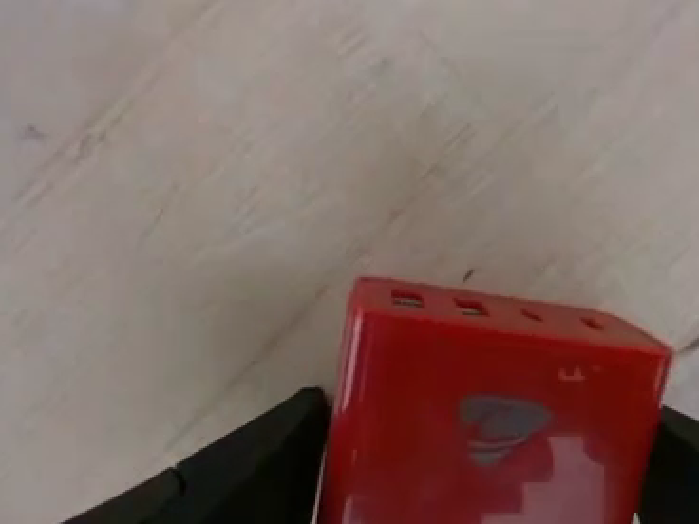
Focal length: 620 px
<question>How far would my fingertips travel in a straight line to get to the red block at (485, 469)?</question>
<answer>0.025 m</answer>
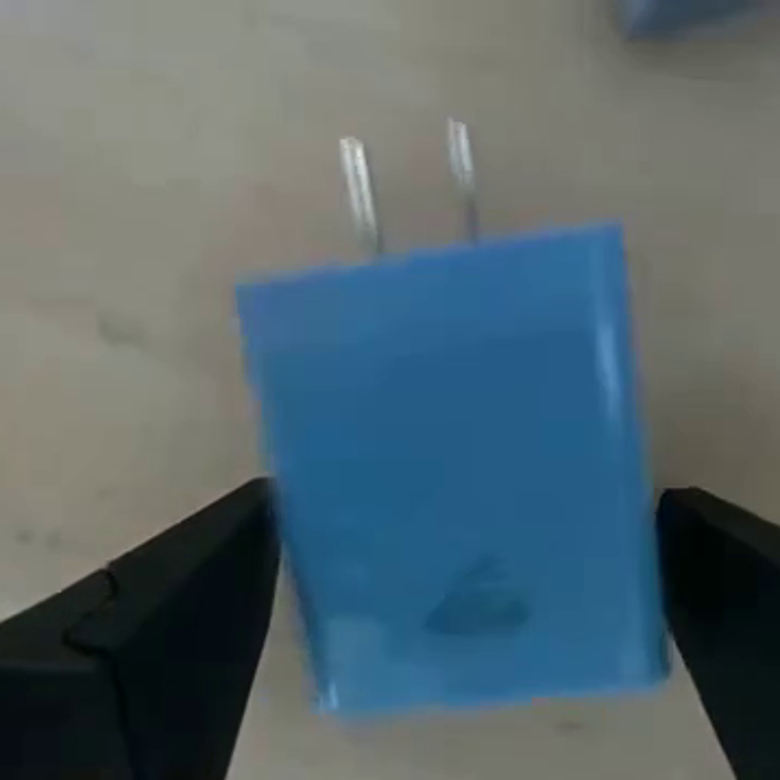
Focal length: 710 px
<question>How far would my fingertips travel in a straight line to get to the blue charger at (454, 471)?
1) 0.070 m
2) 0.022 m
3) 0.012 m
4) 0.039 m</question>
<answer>2) 0.022 m</answer>
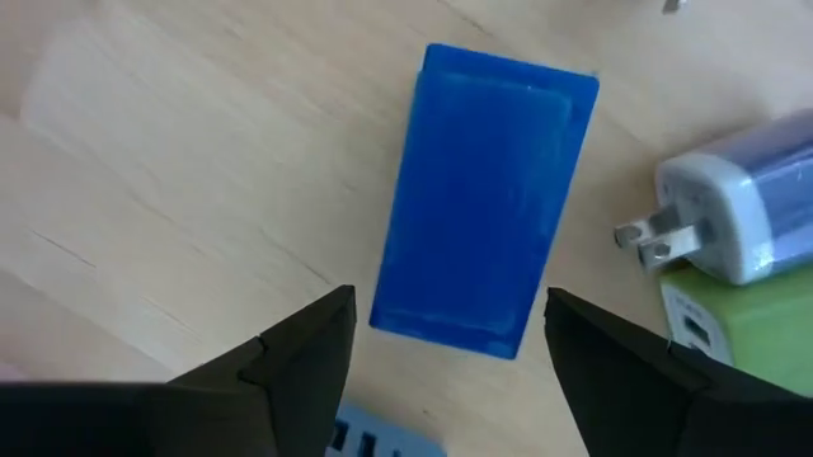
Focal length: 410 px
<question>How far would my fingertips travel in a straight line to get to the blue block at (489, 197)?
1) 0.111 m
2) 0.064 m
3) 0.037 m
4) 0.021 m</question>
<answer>3) 0.037 m</answer>
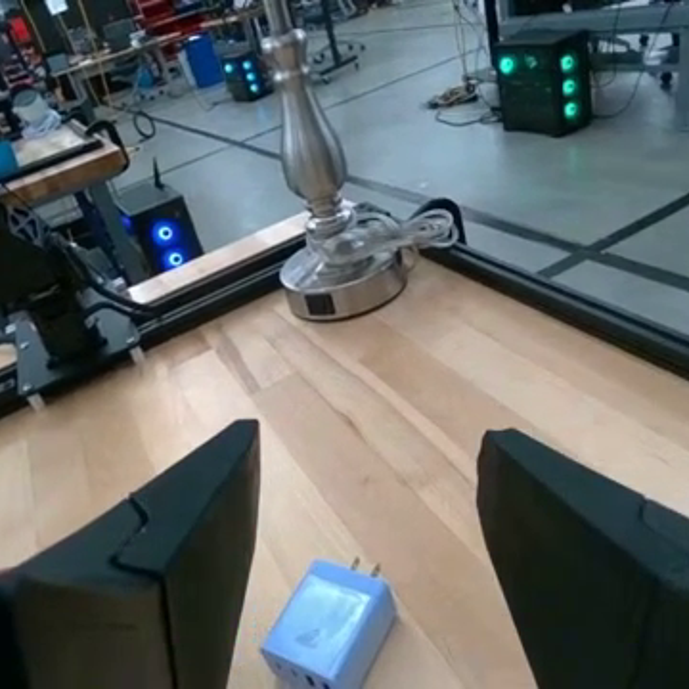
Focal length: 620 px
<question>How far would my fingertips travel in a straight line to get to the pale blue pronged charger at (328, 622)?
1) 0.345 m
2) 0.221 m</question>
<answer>2) 0.221 m</answer>
